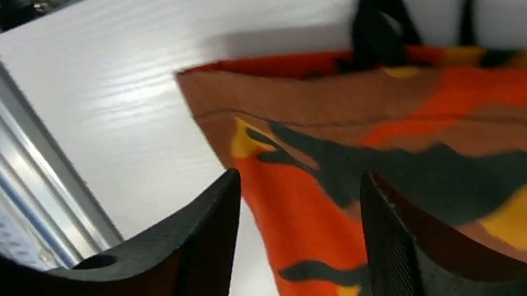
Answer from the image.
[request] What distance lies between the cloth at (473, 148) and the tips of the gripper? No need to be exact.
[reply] The cloth at (473, 148) sits 0.07 metres from the gripper's fingertips.
